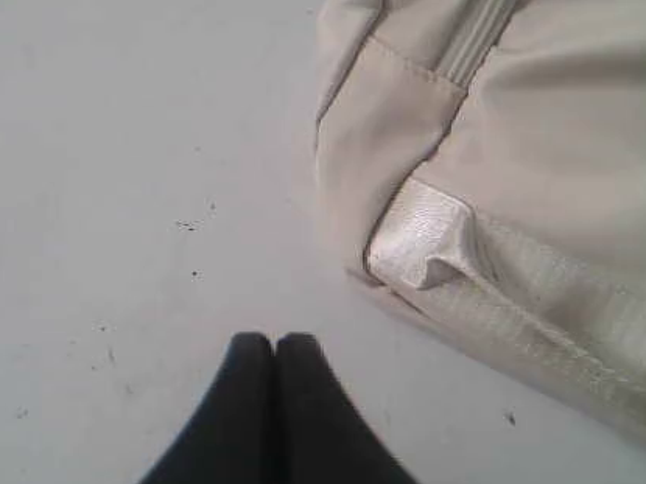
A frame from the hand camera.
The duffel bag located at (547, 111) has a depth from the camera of 263 mm.
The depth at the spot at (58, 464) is 230 mm.
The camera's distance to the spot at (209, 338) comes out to 261 mm.
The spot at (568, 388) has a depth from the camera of 249 mm.
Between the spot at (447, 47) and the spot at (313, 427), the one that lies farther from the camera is the spot at (447, 47).
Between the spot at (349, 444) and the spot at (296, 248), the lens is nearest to the spot at (349, 444).
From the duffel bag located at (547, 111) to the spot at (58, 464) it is 192 mm.
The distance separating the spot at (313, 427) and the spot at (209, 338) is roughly 175 mm.
